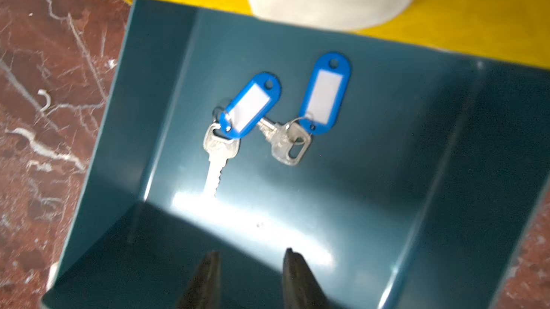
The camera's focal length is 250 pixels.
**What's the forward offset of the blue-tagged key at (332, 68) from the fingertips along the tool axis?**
3.7 in

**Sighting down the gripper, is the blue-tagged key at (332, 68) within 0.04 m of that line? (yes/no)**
no

